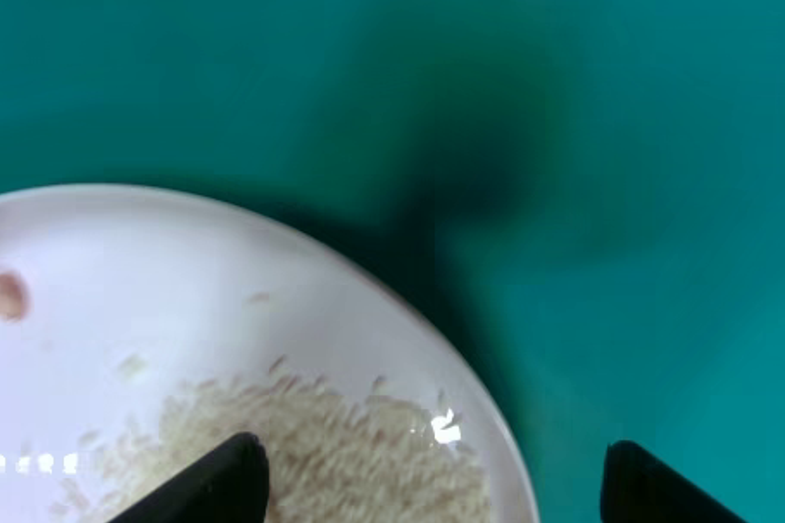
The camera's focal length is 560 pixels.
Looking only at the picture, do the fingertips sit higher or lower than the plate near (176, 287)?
Lower.

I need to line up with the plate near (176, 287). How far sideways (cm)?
6.3 centimetres left.

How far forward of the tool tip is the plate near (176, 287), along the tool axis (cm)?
About 5.1 centimetres.

